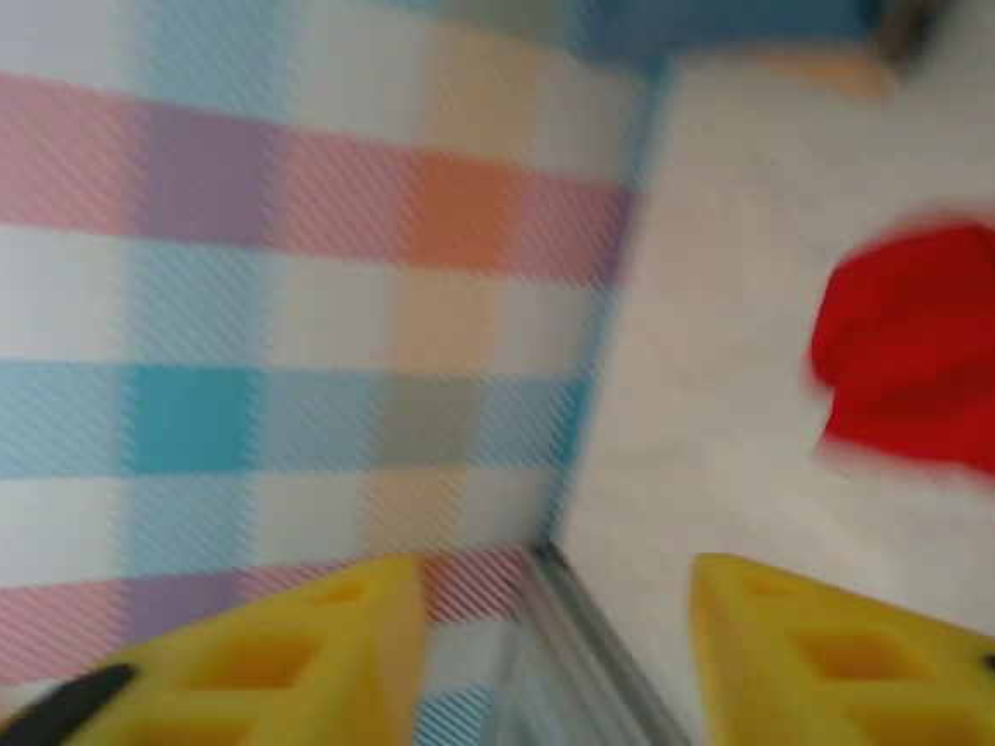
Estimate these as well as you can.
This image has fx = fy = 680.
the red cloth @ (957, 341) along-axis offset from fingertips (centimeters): 16.4
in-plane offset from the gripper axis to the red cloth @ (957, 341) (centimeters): right: 15.8 and down: 4.4
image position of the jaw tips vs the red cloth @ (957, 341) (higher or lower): lower
